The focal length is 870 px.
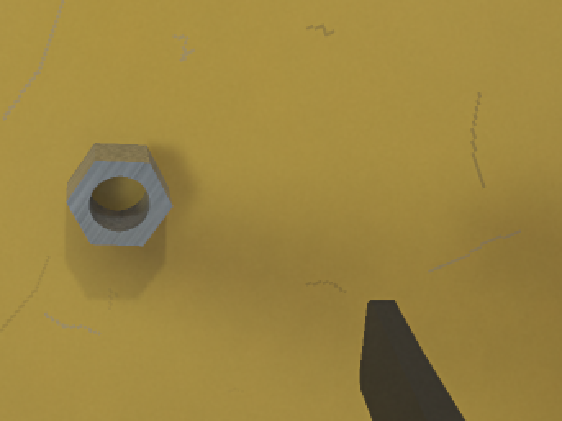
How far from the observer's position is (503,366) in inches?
9.00

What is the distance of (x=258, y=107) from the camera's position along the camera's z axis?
0.607 ft

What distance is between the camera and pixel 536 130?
0.660ft

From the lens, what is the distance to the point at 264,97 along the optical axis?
0.605 ft

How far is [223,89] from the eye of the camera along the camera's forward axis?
0.596 feet
